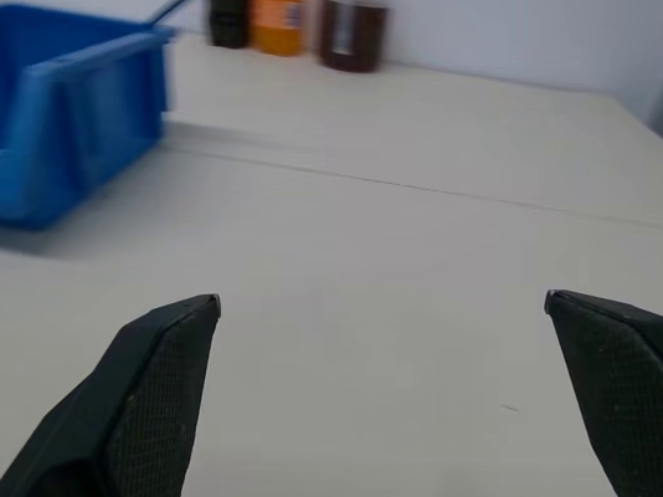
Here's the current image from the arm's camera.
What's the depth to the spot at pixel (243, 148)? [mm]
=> 368 millimetres
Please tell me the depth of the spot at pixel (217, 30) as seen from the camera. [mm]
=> 615 millimetres
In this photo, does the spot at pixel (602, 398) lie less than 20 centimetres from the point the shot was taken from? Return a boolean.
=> true
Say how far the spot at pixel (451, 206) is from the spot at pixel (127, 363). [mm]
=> 292 millimetres
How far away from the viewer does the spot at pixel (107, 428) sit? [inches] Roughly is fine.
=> 2 inches
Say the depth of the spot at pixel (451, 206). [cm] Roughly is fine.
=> 34 centimetres
